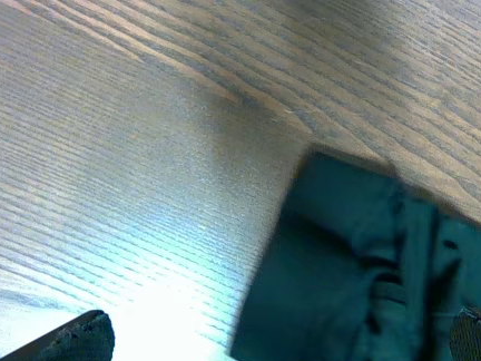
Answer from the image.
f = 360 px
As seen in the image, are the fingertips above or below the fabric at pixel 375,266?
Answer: Below
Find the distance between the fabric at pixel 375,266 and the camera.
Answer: 284 mm
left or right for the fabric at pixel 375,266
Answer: Right
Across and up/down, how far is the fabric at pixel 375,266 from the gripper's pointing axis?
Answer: Right: 73 mm, then down: 99 mm
